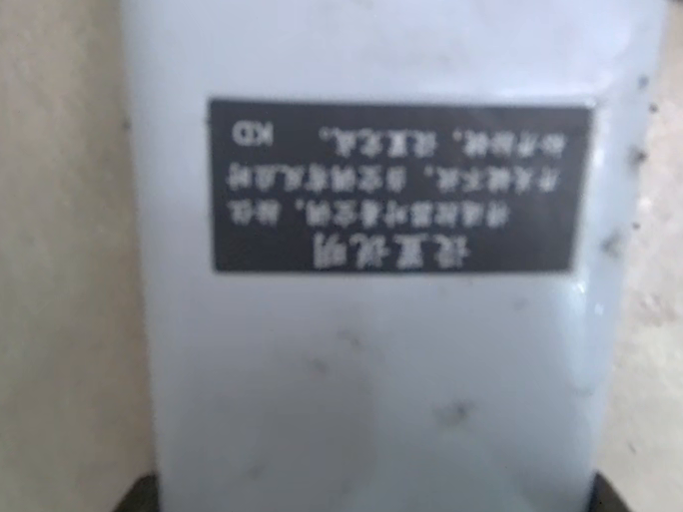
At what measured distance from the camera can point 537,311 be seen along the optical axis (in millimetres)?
73

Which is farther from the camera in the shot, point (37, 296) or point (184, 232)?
point (37, 296)

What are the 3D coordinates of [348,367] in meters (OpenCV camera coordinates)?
(0.001, 0.010, 0.075)

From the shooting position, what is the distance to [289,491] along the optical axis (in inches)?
3.23

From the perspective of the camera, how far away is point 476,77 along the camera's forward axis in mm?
62

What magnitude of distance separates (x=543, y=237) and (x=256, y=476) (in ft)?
0.13

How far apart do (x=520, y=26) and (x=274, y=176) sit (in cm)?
2.7

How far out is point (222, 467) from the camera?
0.08 meters

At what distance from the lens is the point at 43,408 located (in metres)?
0.10

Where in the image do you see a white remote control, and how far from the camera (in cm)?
[379, 379], 7.6 cm

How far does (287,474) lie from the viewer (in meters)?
0.08

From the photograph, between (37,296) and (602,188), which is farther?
(37,296)

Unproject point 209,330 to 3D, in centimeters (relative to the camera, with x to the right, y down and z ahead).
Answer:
(-1.4, 0.7, 7.3)

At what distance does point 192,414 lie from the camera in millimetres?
78

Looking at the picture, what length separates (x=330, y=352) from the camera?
0.244ft
